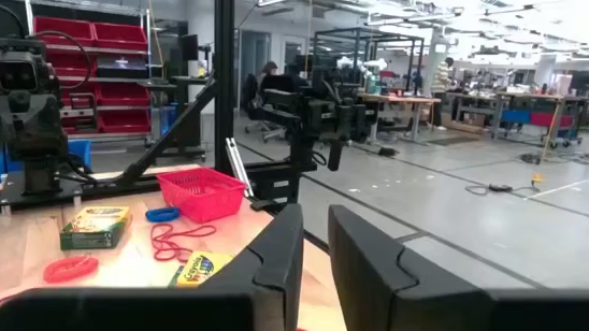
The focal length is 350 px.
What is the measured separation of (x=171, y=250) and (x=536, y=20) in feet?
20.705

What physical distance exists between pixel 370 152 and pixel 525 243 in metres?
2.549

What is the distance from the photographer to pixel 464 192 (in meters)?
3.361

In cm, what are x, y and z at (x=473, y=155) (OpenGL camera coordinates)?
(248.1, 14.3, -486.8)

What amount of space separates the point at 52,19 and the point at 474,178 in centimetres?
455.1

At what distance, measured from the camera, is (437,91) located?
5.328 meters

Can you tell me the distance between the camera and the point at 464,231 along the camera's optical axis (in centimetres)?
254.1

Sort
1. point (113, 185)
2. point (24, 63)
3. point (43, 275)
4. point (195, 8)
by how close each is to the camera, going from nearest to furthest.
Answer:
point (43, 275), point (24, 63), point (113, 185), point (195, 8)

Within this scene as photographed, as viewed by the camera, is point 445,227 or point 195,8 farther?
point 195,8

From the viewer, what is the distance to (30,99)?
1.537ft

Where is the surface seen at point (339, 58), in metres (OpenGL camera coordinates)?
(0.653, 1.571, -5.109)

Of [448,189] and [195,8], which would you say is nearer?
[448,189]

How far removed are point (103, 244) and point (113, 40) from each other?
354.5 centimetres

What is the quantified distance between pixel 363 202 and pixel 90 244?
8.635 ft

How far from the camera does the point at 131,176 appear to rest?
0.713 m

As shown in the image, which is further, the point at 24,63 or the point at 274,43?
the point at 274,43

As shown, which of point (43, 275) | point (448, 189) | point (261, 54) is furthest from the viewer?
point (261, 54)

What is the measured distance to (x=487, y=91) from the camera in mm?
5282

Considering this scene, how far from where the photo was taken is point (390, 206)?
2921 mm

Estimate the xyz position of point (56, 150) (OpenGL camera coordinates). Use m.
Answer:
(-0.440, 0.027, -0.627)

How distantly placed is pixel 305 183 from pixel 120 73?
2161 millimetres

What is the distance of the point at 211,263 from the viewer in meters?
0.436

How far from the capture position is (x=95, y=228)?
0.497 metres
